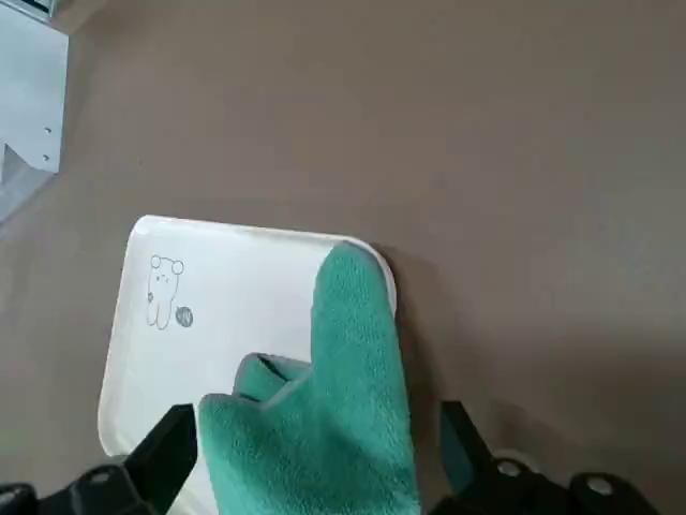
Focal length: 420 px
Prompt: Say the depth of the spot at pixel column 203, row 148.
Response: 14.0 in

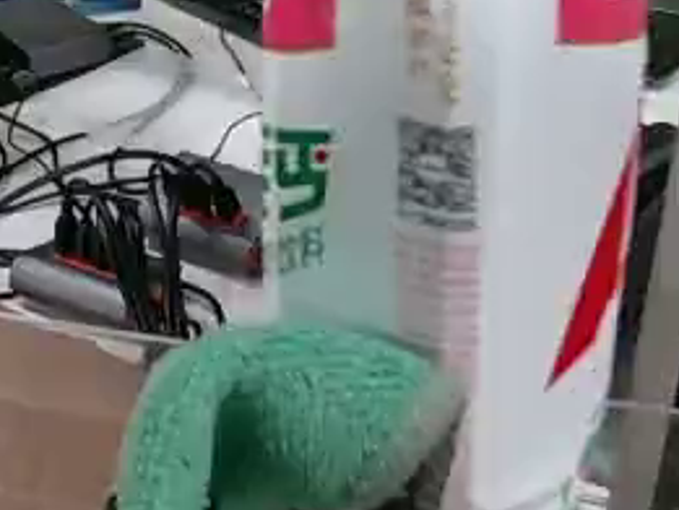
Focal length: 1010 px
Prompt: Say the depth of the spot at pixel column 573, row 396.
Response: 6.5 in

